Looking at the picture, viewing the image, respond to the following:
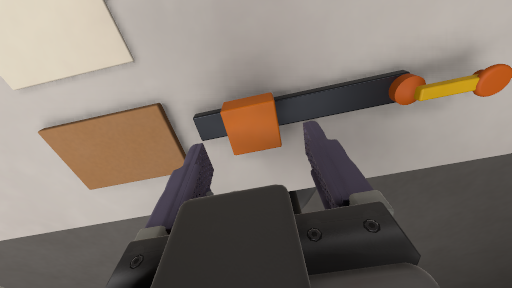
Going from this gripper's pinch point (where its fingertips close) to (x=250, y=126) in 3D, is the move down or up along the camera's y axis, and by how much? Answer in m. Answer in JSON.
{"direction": "up", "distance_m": 0.019}

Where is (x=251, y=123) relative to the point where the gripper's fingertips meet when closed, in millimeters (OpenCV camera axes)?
(-4, -22, 27)

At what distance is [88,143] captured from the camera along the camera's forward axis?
225 mm

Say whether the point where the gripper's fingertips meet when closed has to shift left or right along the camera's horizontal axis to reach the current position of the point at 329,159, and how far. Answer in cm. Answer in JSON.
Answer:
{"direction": "right", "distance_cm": 4.0}

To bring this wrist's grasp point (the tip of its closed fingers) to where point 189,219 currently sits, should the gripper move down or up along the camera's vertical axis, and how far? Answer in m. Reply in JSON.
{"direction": "down", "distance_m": 0.016}

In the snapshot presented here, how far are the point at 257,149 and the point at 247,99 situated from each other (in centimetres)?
5.0

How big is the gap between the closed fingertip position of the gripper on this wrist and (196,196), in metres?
0.058

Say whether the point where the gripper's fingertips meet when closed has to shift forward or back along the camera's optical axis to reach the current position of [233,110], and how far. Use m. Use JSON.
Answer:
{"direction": "forward", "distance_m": 0.020}

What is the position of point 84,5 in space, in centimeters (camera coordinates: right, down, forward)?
(-14.1, -11.4, 16.4)

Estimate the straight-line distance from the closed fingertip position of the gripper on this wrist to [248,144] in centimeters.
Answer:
4.0

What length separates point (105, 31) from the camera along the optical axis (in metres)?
0.174

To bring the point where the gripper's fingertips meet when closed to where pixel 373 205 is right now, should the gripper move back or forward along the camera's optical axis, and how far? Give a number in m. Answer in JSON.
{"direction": "back", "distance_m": 0.090}

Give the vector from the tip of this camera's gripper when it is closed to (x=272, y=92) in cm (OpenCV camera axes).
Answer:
(1.8, -5.7, 5.2)

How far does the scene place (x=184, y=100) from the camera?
0.696 feet

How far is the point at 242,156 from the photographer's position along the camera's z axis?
0.253 m

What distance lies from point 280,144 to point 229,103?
0.210 feet

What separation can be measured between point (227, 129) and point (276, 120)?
0.047 meters

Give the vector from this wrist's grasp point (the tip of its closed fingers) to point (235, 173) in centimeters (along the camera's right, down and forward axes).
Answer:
(-2.7, 3.7, 10.9)

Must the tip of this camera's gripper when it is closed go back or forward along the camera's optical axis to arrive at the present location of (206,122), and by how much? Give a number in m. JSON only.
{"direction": "forward", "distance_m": 0.054}

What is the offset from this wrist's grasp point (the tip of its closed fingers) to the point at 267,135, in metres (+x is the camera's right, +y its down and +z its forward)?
(0.012, -0.011, 0.034)
